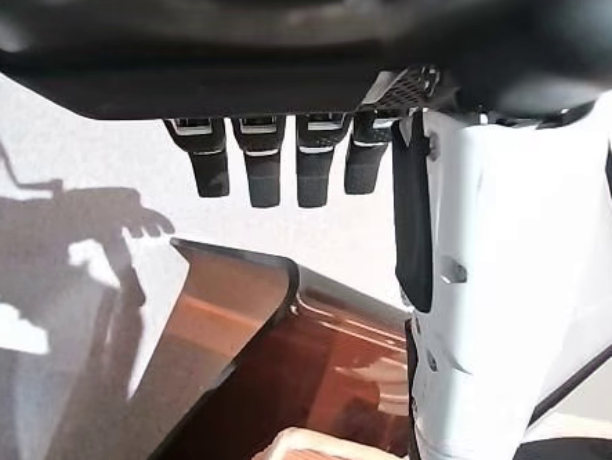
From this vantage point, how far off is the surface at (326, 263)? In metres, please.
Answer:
0.571 metres
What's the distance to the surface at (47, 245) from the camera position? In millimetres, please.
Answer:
419 millimetres
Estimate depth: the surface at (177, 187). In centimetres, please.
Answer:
48.8 centimetres
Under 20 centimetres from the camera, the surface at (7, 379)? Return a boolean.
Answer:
false
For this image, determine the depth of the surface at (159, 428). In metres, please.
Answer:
0.463 metres
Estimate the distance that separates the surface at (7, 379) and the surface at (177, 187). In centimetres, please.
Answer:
24.3 centimetres
